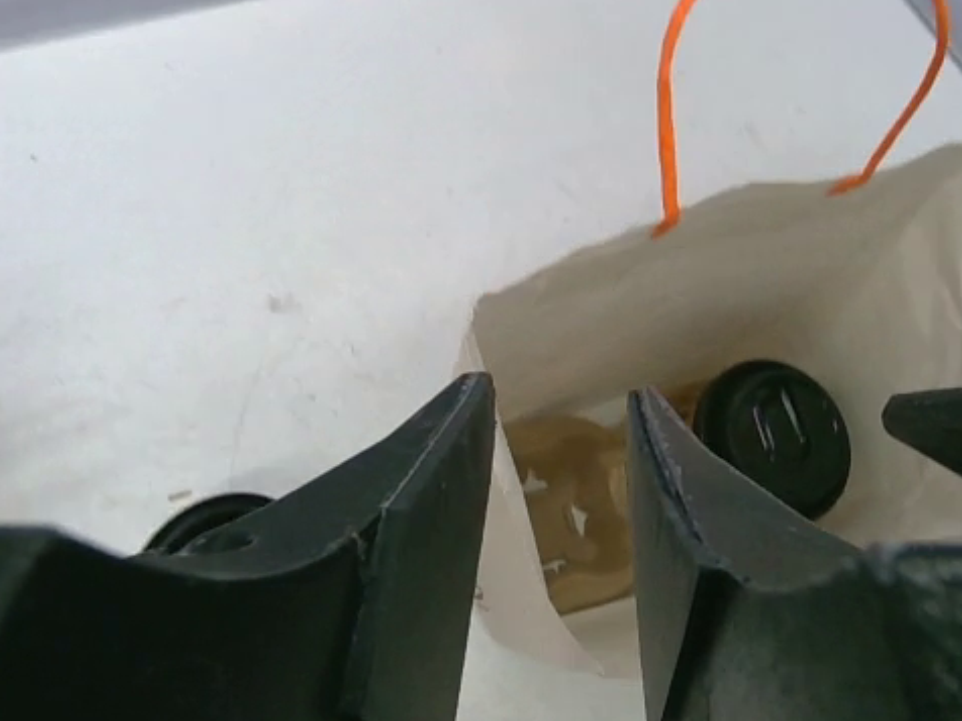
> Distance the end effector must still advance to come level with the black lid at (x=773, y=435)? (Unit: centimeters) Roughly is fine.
13cm or so.
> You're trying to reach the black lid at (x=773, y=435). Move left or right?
That's right.
